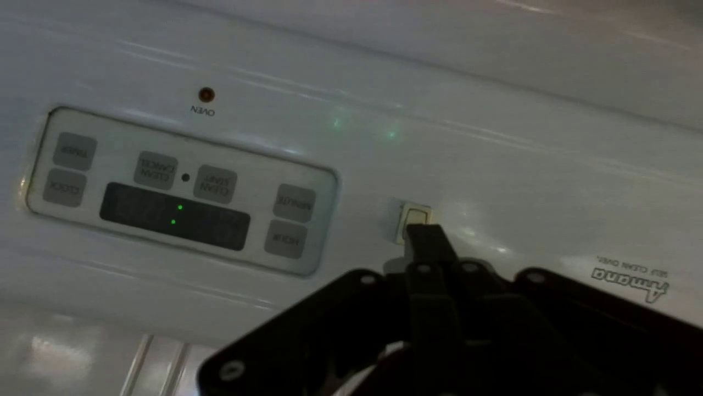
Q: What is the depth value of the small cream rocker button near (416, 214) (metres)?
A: 0.198m
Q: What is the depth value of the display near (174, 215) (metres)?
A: 0.196m
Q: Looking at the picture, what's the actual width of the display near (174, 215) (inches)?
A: 0.7in
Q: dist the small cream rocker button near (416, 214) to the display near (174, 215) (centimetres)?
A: 11.8cm
